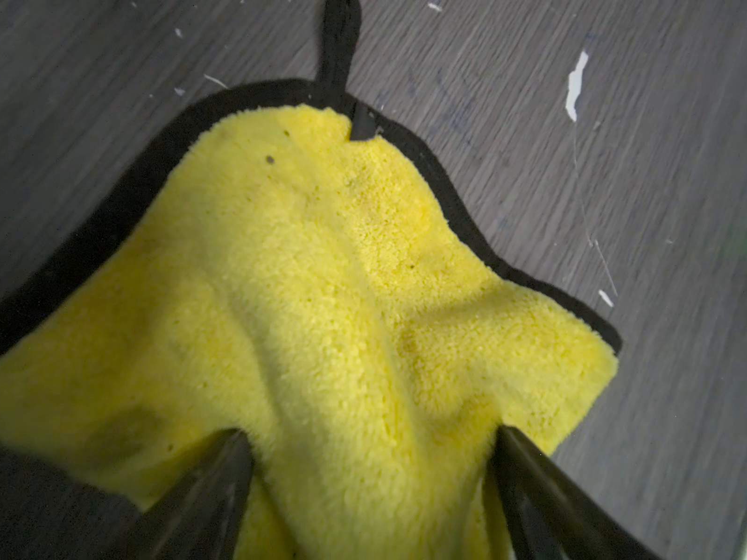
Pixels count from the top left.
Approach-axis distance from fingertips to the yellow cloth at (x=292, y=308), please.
1.1 cm ahead.
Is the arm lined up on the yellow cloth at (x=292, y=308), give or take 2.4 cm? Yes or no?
No
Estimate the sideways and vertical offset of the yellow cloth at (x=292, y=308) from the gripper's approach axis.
Go 2.1 cm left and 4.0 cm up.
